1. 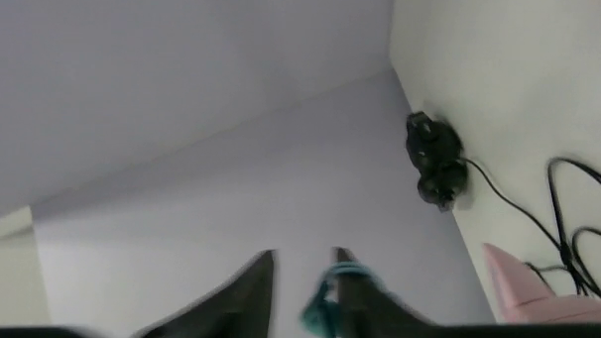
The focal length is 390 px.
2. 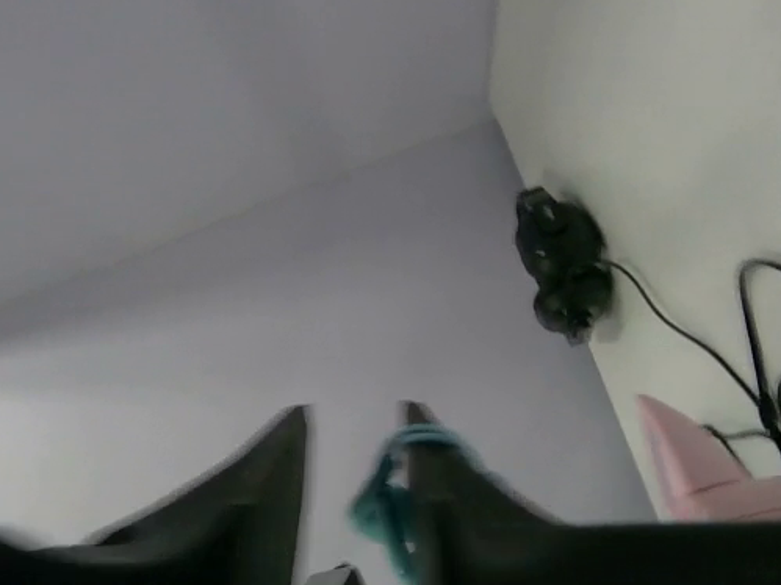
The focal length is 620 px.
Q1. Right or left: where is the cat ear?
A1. right

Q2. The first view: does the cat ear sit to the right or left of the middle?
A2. right

